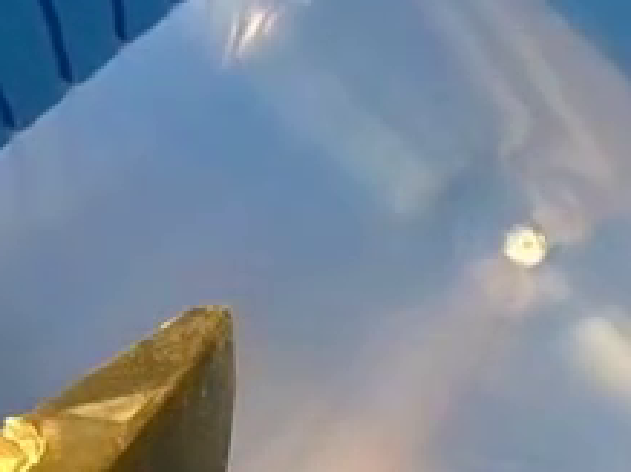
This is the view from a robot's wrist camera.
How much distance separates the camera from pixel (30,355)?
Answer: 32.6 cm
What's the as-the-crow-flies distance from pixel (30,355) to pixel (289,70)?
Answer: 14.2 cm
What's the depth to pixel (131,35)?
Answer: 35.8 cm
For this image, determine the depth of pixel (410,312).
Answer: 33.6 cm
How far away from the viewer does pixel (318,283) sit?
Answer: 33.8 cm
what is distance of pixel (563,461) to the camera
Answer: 32.3 cm
